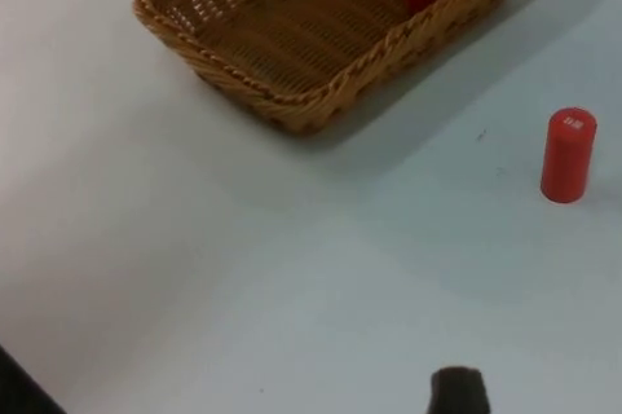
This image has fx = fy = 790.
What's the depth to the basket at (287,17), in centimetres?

63.9 centimetres

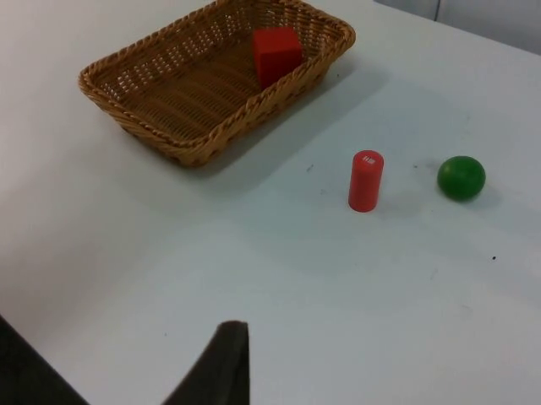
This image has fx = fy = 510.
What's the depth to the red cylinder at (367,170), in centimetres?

47.1 centimetres

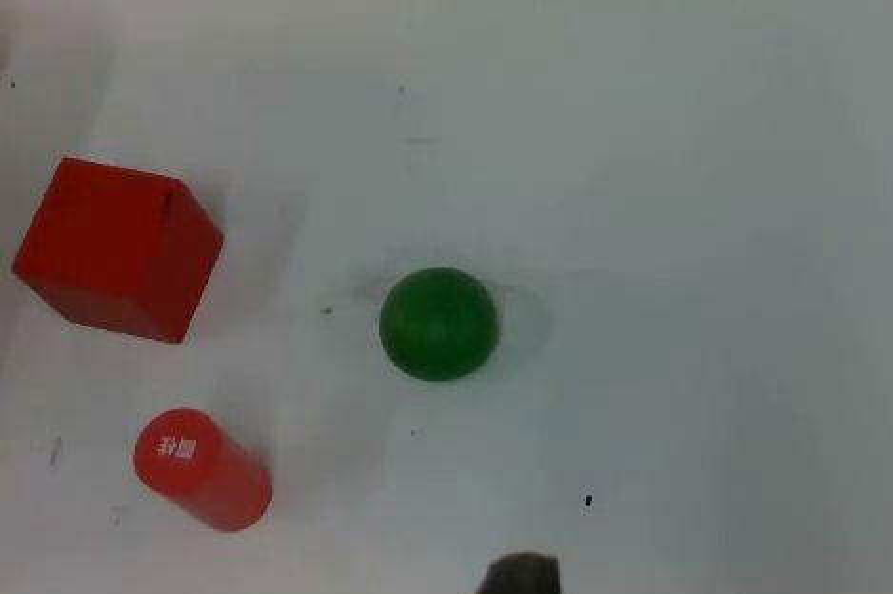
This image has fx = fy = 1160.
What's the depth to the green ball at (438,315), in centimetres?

42.1 centimetres

